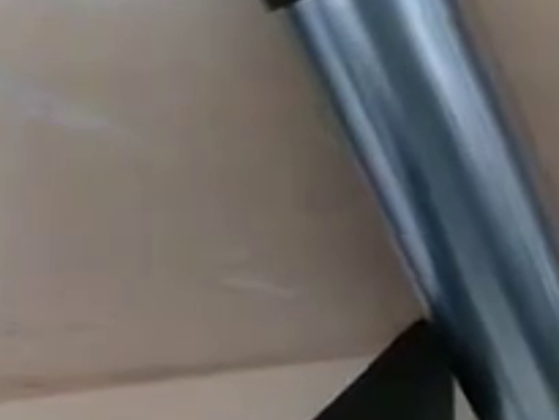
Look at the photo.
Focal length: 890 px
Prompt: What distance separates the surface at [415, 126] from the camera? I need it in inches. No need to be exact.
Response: 3

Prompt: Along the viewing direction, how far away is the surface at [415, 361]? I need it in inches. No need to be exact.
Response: 3

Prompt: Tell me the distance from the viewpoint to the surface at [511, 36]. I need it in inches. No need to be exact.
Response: 3

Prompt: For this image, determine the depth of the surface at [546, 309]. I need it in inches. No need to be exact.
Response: 3

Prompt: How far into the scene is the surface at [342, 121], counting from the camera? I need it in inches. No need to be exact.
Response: 3

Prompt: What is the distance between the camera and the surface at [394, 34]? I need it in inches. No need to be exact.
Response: 3

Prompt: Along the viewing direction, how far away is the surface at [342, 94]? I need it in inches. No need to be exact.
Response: 3

